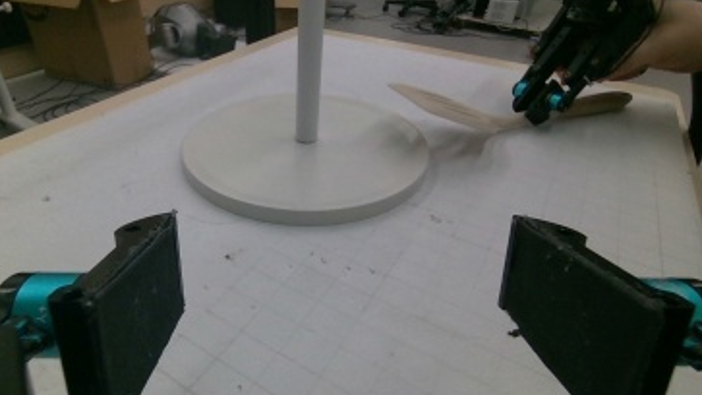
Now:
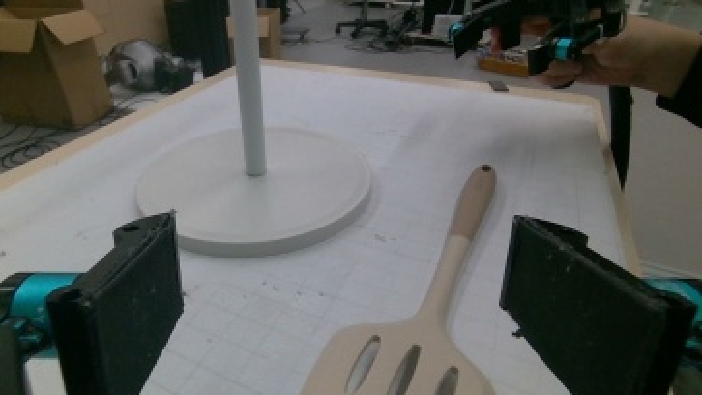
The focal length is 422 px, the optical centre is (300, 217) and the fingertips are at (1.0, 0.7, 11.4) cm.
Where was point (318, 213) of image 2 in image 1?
[370, 187]
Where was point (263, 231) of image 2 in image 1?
[313, 200]
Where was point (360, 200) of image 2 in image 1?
[416, 177]
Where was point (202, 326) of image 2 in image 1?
[245, 291]
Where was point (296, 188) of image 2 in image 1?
[349, 160]
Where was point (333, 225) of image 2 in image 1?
[386, 201]
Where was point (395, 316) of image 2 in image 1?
[450, 302]
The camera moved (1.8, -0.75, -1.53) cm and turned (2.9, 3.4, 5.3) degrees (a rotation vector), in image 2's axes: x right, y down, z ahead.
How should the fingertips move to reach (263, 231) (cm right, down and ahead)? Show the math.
Match in image 1: (313, 200)
Lens distortion: small
With the camera's turn undone = (313, 200) rotated by (-2.9, -3.4, -5.3) degrees = (287, 221)
Parallax in x = 287 − 263 = 24 px
Pixels from centre = 287 − 300 = -13 px
Depth = (focal length × move right − pixels from centre × move ahead) ÷ parallax = (422 × 1.8 − (-13) × (-1.53)) ÷ 24 = (759.6 − 19.89) ÷ 24 = 739.71 ÷ 24 = 30.8 cm
Right of the camera = (x − centre x) × depth ÷ focal length = (263 − 300) × 30.8 ÷ 422 = -2.7 cm
Down from the camera = (y − centre y) × depth ÷ focal length = (231 − 217) × 30.8 ÷ 422 = 1.0 cm
From the fingertips = (right, down, depth) − fingertips = (-2.7, 1.0, 30.8) − (1.0, 0.7, 11.4) = (-3.7, 0.3, 19.4) cm
If I closed now, would that point be between the fingertips? no
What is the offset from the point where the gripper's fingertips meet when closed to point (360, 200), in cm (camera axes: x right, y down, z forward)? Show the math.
Match in image 1: (416, 177)
Lens distortion: small
With the camera's turn undone = (416, 177) rotated by (-2.9, -3.4, -5.3) degrees = (386, 190)
Parallax in x = 386 − 360 = 26 px
Pixels from centre = 386 − 300 = 86 px
Depth = (focal length × move right − pixels from centre × move ahead) ÷ parallax = (422 × 1.8 − 86 × (-1.53)) ÷ 26 = (759.6 − (-131.58)) ÷ 26 = 891.18 ÷ 26 = 34.3 cm
Right of the camera = (x − centre x) × depth ÷ focal length = (360 − 300) × 34.3 ÷ 422 = 4.9 cm
Down from the camera = (y − centre y) × depth ÷ focal length = (200 − 217) × 34.3 ÷ 422 = -1.4 cm
From the fingertips = (right, down, depth) − fingertips = (4.9, -1.4, 34.3) − (1.0, 0.7, 11.4) = (3.9, -2.1, 22.9) cm
If I closed now, would that point be between the fingertips? no
